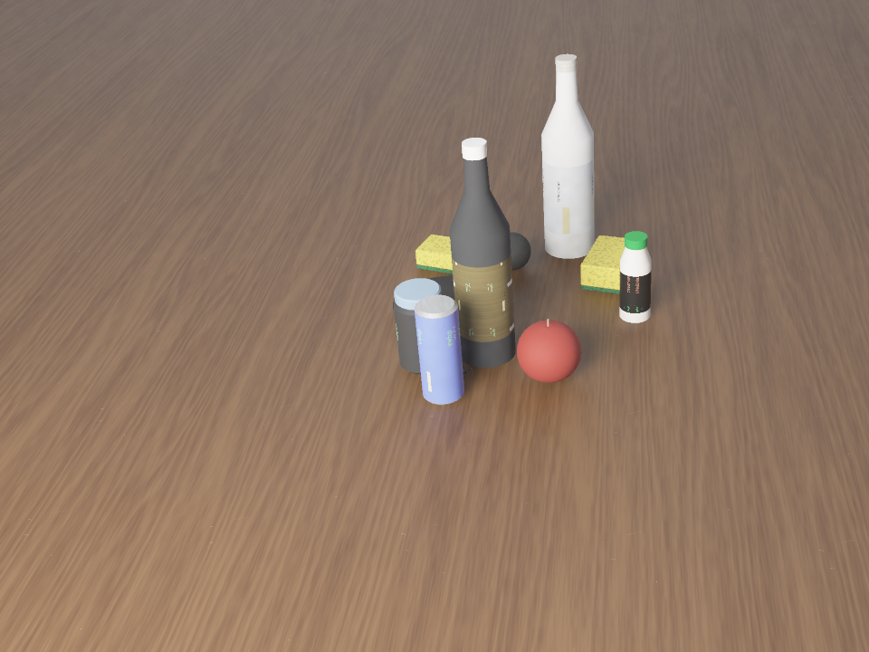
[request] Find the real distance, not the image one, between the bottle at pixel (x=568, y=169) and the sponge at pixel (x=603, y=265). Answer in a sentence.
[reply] My estimate is 0.15 meters.
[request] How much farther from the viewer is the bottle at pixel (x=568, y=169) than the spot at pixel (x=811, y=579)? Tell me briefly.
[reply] 0.53 meters more distance.
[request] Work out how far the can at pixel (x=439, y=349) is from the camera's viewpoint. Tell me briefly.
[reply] Estimated at 1.41 meters.
